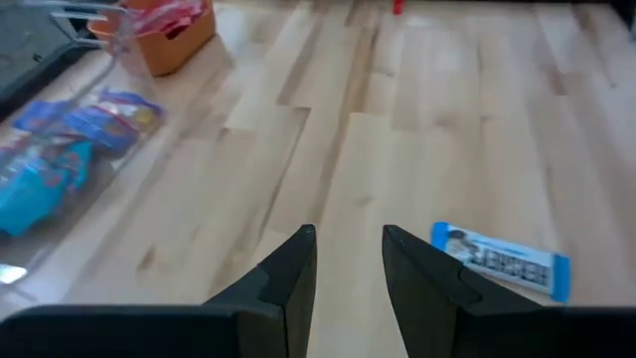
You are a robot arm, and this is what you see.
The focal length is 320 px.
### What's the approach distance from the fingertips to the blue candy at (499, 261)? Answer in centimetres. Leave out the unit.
9.4

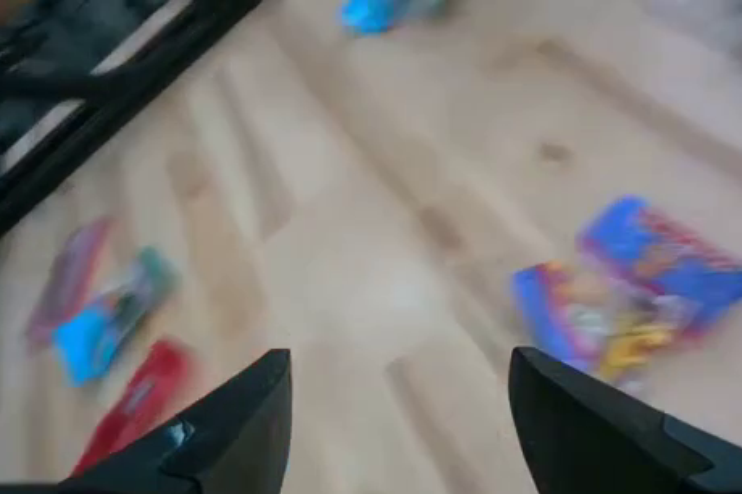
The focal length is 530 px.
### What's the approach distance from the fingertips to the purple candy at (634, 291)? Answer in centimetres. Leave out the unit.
9.4

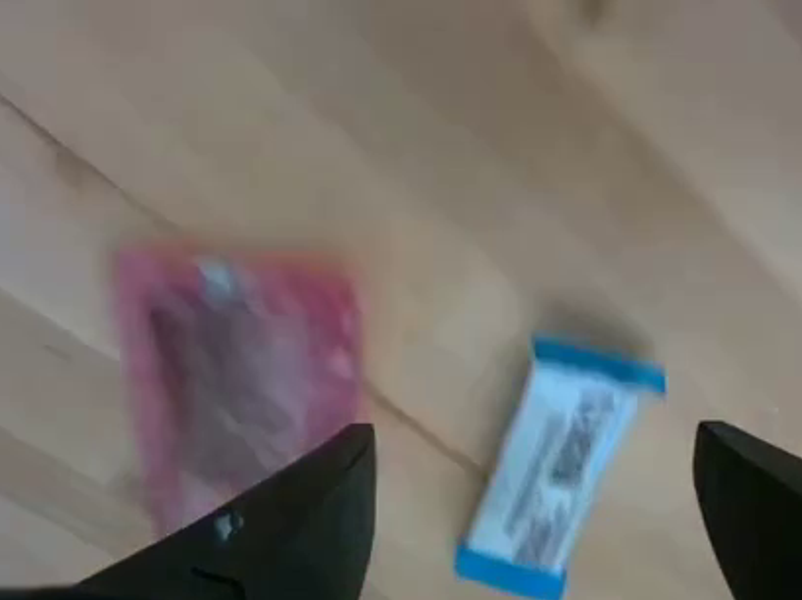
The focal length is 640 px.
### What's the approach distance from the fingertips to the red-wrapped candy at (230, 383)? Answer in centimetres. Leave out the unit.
5.9

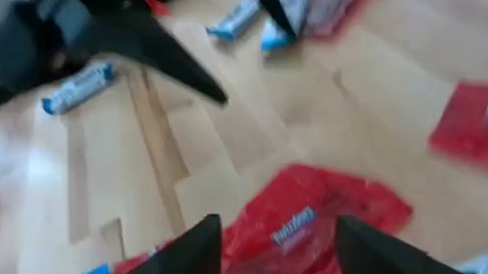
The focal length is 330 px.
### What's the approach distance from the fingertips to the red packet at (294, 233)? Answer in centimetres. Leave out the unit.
5.1

